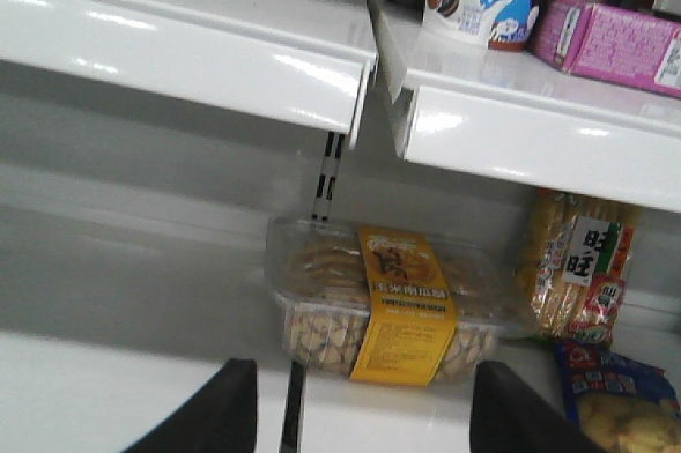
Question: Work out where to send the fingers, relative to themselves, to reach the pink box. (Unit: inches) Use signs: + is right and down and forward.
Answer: (+4.8, -2.7, +8.7)

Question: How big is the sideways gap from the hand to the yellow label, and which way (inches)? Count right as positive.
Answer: +1.5

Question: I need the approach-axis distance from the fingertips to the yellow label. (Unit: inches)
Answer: 12.2

